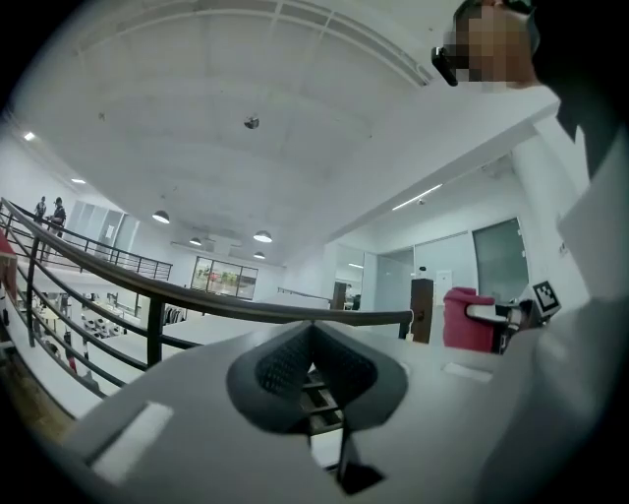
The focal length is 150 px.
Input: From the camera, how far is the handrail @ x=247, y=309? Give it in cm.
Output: 53 centimetres
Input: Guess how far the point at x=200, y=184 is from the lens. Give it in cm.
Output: 342 centimetres
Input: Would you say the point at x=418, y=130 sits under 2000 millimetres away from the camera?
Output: yep
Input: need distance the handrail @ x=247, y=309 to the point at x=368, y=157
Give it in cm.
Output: 239 centimetres
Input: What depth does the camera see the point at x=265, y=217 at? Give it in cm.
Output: 487 centimetres
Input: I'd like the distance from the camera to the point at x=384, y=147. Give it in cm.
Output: 158 centimetres
